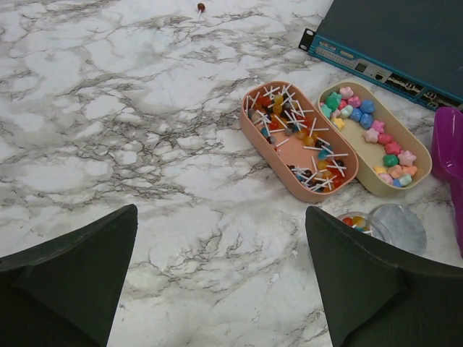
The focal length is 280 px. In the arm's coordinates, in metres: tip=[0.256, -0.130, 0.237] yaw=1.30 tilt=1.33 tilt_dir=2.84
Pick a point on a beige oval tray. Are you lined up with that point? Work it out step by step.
Beige oval tray: pixel (370, 153)
Where the gripper would land if lowered vertically: (207, 272)
Error right in the picture ≈ 0.249 m
Error up in the picture ≈ 0.180 m
Picture right, in the arm's axes = (cos(yaw), sin(yaw)) = (cos(1.30), sin(1.30)) = (0.267, 0.964)
Picture up, in the arm's axes = (-sin(yaw), cos(yaw)) = (-0.964, 0.267)
Move = error right · picture right + error up · picture up = 0.249 · (0.267, 0.964) + 0.180 · (-0.964, 0.267) = (-0.107, 0.288) m
New position = tip + move = (0.256, -0.130) + (-0.107, 0.288) = (0.149, 0.158) m
Distance to move = √((-0.107)² + 0.288²) = 0.307 m
Lined up (within 0.02 m)? 0.307 ≥ 0.02, so no
